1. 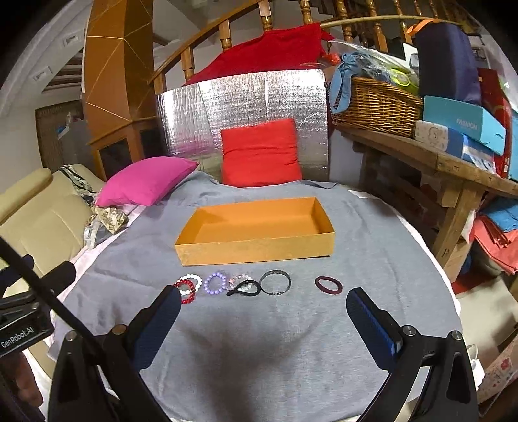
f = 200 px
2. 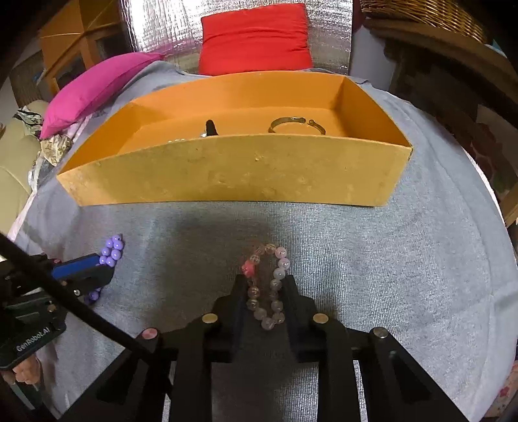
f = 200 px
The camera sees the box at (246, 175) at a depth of 134 millimeters.
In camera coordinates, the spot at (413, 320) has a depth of 99 millimeters.
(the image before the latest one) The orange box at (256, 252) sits 423 millimeters from the camera.
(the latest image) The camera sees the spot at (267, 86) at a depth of 233 millimeters.
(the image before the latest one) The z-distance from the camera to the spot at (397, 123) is 552 millimeters.
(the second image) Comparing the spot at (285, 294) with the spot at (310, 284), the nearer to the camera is the spot at (285, 294).
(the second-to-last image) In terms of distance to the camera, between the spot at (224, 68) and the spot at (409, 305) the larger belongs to the spot at (224, 68).
